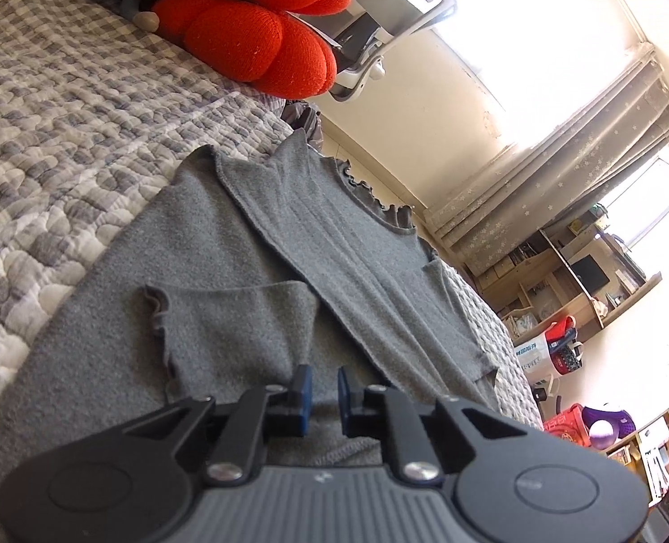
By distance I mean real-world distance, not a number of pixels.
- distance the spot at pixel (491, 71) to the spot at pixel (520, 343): 1.82 m.
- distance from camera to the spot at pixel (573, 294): 1.87 m.
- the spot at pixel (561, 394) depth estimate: 1.58 m.
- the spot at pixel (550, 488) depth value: 0.04 m.
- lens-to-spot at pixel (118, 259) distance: 0.12 m.
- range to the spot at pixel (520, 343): 1.84 m.
